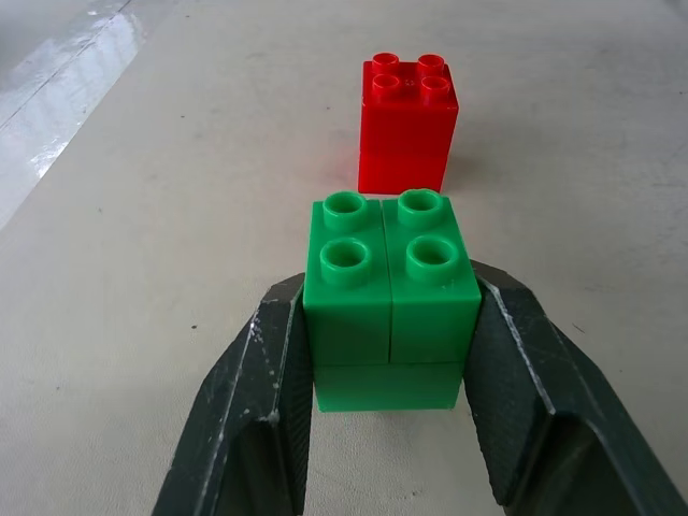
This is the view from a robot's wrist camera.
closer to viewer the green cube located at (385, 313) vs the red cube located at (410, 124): The green cube.
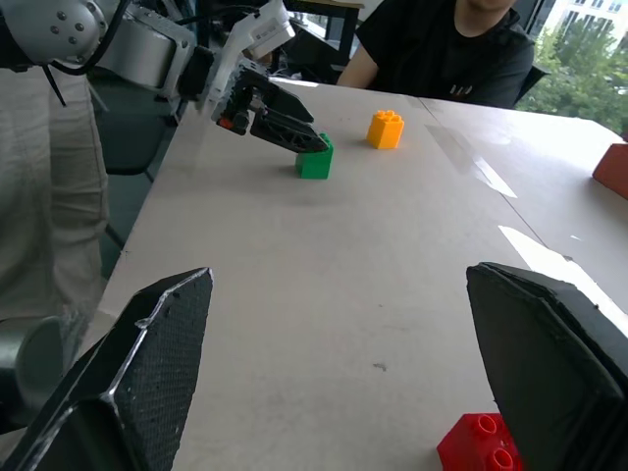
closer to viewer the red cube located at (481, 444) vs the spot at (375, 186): The red cube located at (481, 444).
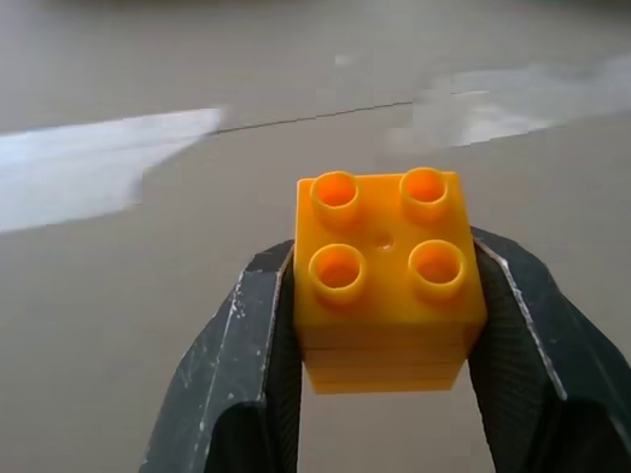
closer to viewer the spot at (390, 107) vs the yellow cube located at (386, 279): The yellow cube located at (386, 279).
